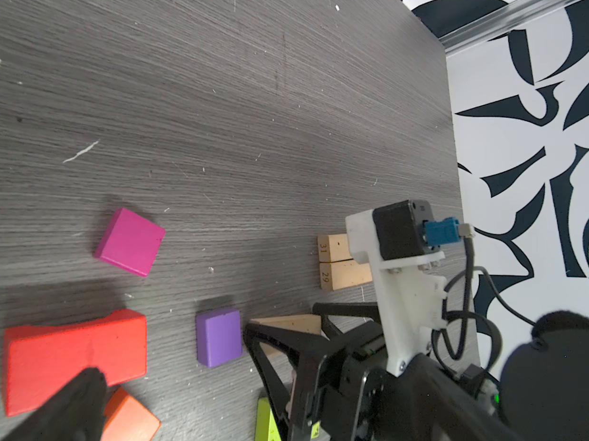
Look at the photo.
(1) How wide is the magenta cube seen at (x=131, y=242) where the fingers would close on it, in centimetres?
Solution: Close to 3.2 centimetres.
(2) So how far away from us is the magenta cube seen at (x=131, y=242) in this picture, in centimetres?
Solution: About 18.7 centimetres.
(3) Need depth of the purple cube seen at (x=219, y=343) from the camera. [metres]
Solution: 0.219 metres, roughly.
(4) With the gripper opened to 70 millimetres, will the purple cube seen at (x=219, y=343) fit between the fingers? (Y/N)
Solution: Y
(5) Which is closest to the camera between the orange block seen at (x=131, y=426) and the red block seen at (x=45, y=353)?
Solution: Pretty sure it's the red block.
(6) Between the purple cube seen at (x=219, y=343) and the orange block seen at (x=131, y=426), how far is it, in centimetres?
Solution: Somewhere around 6.7 centimetres.
